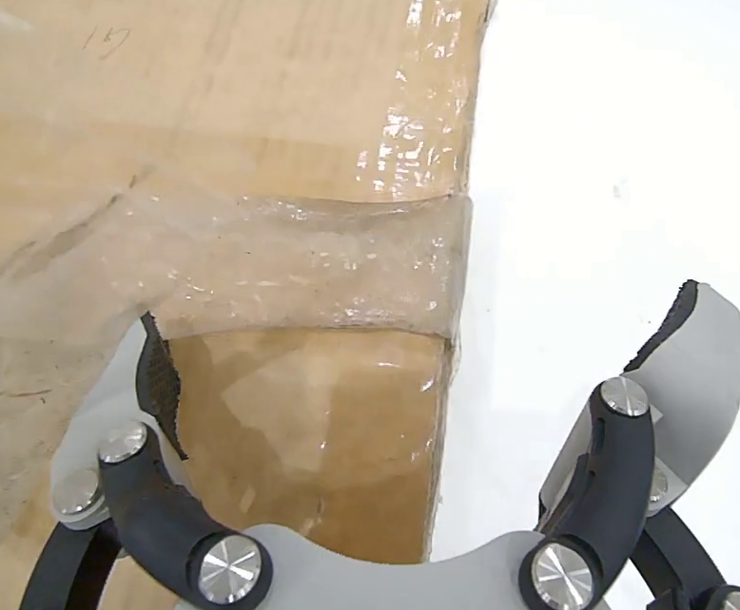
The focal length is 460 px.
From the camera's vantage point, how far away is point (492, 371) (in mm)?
285

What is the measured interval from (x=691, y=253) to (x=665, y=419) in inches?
10.64

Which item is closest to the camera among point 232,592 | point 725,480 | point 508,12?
point 232,592

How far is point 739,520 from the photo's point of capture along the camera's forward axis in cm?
24.3

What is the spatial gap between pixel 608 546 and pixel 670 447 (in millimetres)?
29

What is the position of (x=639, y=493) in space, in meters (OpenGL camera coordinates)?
(0.042, -0.030, -0.070)

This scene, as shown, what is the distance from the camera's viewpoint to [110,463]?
82mm

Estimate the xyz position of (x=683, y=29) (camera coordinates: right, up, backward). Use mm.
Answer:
(264, 235, -342)

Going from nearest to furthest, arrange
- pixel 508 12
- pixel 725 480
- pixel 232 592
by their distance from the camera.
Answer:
pixel 232 592 < pixel 725 480 < pixel 508 12

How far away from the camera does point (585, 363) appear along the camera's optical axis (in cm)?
28.0

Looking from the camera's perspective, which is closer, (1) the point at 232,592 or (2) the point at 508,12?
(1) the point at 232,592

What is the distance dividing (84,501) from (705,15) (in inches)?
20.22

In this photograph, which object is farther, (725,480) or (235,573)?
(725,480)

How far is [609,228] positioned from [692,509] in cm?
18.0

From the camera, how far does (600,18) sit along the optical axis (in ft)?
1.158

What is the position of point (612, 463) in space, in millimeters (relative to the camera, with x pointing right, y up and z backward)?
(38, -26, -73)

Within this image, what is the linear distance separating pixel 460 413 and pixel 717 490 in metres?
0.157

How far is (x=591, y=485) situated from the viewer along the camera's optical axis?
72mm

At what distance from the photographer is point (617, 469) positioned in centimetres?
7.2

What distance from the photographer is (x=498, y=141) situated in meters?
0.331

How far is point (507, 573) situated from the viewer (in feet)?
0.206

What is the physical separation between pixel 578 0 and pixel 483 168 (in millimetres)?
199
